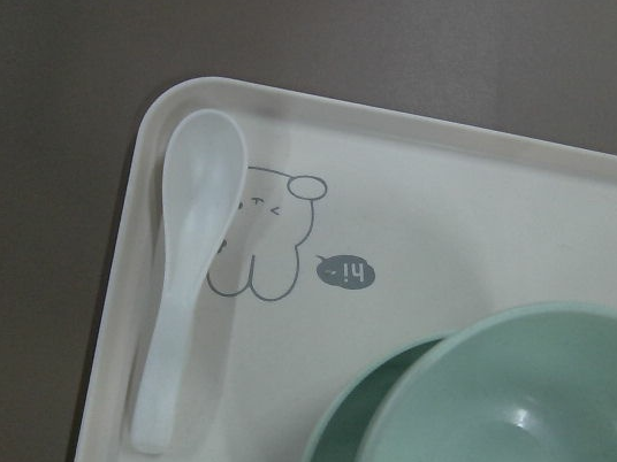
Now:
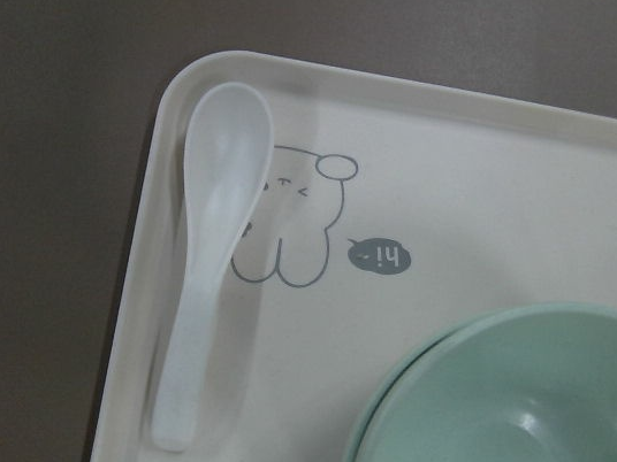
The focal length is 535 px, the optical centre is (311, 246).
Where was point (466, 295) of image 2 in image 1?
[426, 309]
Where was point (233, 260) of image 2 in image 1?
[208, 275]
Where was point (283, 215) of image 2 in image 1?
[256, 233]
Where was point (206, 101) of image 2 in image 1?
[184, 127]
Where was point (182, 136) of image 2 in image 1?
[160, 158]
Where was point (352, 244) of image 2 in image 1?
[321, 260]
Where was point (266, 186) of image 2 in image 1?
[240, 205]
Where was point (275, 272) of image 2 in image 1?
[248, 287]
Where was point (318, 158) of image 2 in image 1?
[289, 178]
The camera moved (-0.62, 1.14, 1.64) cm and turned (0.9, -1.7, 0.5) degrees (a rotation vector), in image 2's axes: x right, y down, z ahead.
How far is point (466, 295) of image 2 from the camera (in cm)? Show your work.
In image 1: (426, 309)
Lens distortion: small
Corrected for the turn = (426, 309) rotated by (-0.9, 1.7, -0.5) degrees = (444, 317)
Disparity in x = 444 - 466 = -22 px
Pixels from centre = 444 - 311 = 133 px
Depth = (focal length × move right - pixels from centre × move ahead) / disparity = (535 × (-0.62) - 133 × 1.64) / (-22) = (-331.7 - 218.12) / (-22) = -549.82 / (-22) = 25.0 cm
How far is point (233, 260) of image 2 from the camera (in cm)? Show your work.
In image 1: (208, 275)
Lens distortion: small
Corrected for the turn = (208, 275) rotated by (-0.9, 1.7, -0.5) degrees = (225, 284)
Disparity in y = 284 - 260 = 24 px
Pixels from centre = 284 - 246 = 38 px
Depth = (focal length × move down - pixels from centre × move ahead) / disparity = (535 × 1.14 - 38 × 1.64) / 24 = (609.9 - 62.32) / 24 = 547.58 / 24 = 22.8 cm
